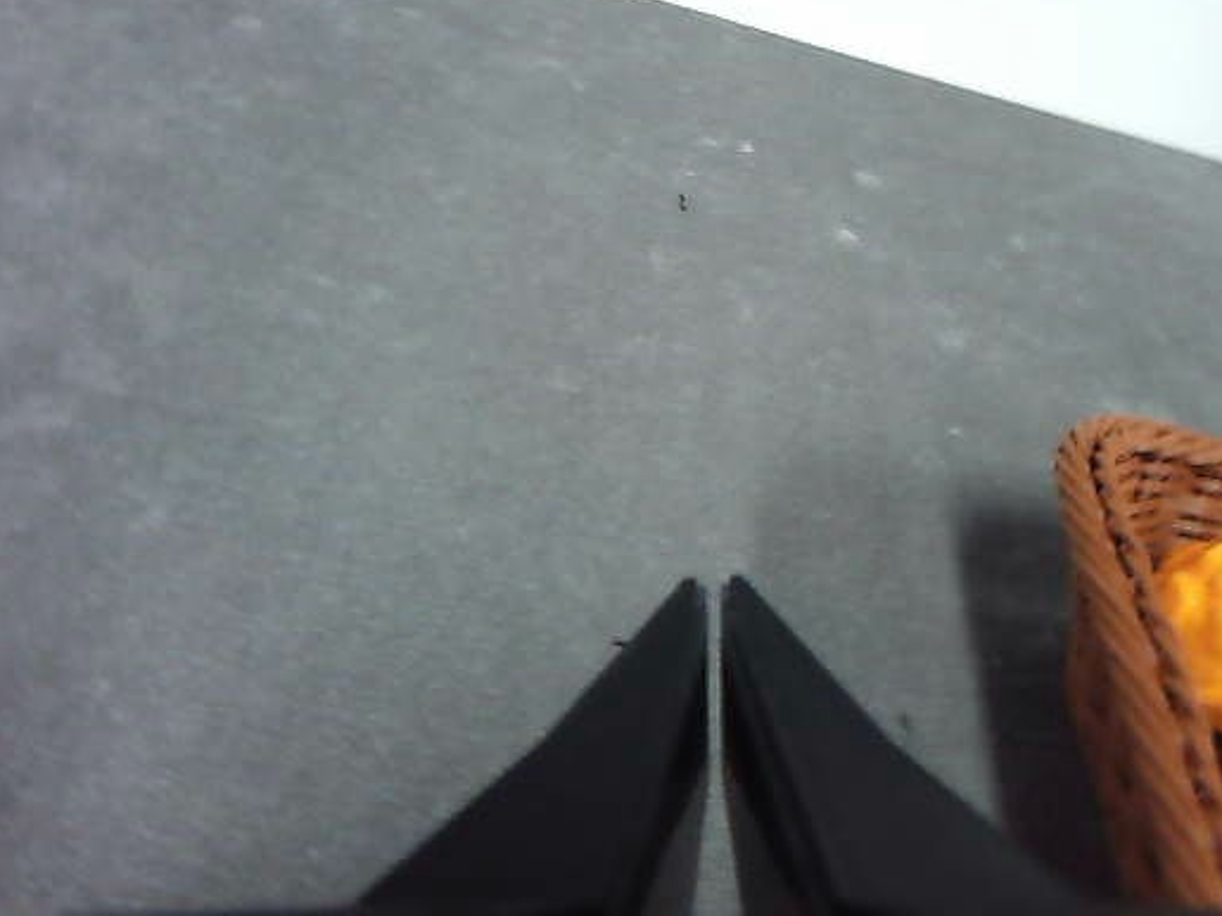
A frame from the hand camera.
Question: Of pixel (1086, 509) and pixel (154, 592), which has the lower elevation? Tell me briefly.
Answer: Of pixel (1086, 509) and pixel (154, 592), pixel (154, 592) is lower.

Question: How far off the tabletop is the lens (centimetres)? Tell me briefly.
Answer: The camera is 21.2 cm above the tabletop.

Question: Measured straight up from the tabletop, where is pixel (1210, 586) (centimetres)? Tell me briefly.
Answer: Measured up from the tabletop, pixel (1210, 586) is at 5.6 cm.

